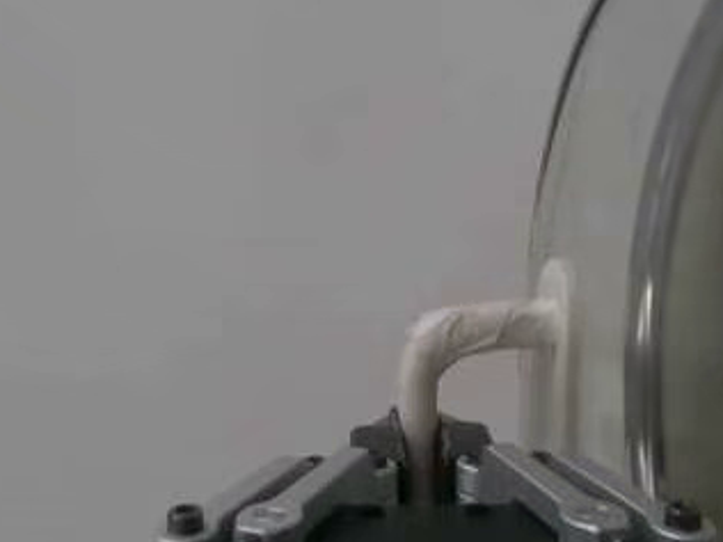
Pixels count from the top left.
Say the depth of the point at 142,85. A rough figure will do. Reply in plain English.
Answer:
Estimated at 55cm.
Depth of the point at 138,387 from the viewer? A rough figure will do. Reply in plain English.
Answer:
The depth is 54cm.
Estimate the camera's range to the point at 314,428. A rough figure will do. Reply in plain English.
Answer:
Looks like 55cm.
